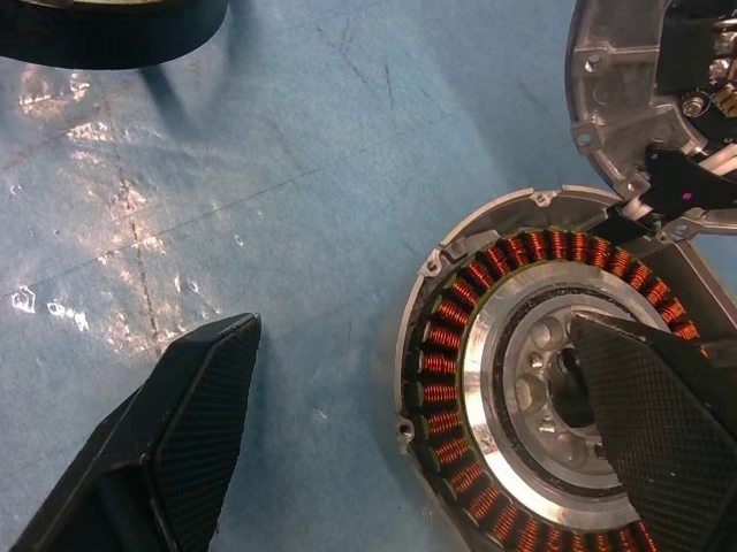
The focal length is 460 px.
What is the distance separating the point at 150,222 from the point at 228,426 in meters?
0.06

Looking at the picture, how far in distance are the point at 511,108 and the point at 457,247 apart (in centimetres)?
8.5

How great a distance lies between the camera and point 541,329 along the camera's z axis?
0.10m

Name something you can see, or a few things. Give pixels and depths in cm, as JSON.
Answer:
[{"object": "open motor housing", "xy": [541, 404], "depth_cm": 9.9}]

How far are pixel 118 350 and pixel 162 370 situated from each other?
0.142ft

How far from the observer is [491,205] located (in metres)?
0.11

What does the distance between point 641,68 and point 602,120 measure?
1.3cm

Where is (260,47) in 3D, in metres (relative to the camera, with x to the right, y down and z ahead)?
(-0.032, -0.071, 0.139)

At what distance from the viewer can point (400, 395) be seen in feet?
0.30

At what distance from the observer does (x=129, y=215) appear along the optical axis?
0.375 feet

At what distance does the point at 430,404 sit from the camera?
0.10 meters

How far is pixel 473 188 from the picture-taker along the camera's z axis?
0.485ft

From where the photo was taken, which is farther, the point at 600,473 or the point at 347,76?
the point at 347,76

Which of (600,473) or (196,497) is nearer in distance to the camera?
(196,497)

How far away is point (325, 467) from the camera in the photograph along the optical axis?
0.11 meters

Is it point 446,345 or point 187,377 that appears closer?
point 187,377

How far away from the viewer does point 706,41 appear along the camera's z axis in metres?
0.10

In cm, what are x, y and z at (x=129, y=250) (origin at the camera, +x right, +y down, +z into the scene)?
(-5.8, -0.7, 11.2)
